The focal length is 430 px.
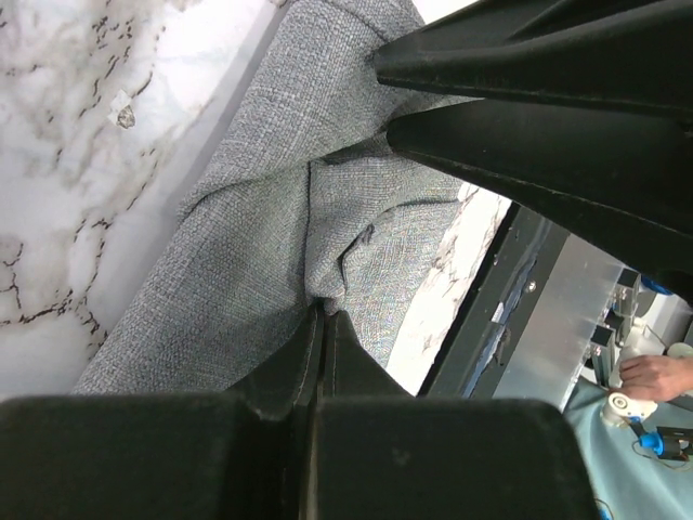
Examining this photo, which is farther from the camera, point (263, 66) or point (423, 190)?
point (423, 190)

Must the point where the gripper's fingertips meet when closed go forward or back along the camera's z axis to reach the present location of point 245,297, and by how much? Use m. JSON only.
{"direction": "back", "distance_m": 0.030}

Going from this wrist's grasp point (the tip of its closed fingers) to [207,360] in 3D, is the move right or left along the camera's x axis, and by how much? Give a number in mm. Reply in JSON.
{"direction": "left", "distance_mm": 33}

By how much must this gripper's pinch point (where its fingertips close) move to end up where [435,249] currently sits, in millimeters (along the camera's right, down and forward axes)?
(39, -25, 12)

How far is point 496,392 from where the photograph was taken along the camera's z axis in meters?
0.38

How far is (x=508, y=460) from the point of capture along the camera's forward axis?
0.03 metres

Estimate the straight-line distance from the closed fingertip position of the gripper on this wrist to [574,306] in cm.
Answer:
46.1

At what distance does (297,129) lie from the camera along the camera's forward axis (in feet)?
0.34

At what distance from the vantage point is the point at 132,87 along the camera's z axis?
3.61 inches

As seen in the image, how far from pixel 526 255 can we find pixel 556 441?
32.2 centimetres

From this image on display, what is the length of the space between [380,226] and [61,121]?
8.9cm

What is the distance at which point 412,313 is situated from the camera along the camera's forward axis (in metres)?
0.22

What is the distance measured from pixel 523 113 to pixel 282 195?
67 mm

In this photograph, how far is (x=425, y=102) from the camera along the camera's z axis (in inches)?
5.09

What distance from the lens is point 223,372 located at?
0.12m

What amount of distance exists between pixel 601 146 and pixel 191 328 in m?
0.11

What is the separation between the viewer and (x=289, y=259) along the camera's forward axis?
131 mm

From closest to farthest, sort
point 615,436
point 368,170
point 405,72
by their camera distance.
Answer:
point 405,72, point 368,170, point 615,436

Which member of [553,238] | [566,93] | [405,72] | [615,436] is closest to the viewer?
[566,93]

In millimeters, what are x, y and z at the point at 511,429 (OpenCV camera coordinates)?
(12, 12, 32)

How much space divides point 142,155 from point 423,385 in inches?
8.47

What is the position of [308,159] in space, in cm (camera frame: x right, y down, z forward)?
(-1.1, -2.8, 11.1)

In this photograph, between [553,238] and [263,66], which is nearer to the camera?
[263,66]

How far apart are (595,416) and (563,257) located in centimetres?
69.6

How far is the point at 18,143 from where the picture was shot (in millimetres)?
80

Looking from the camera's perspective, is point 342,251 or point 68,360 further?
point 342,251

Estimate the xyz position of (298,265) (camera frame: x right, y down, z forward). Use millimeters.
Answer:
(-16, 0, 136)
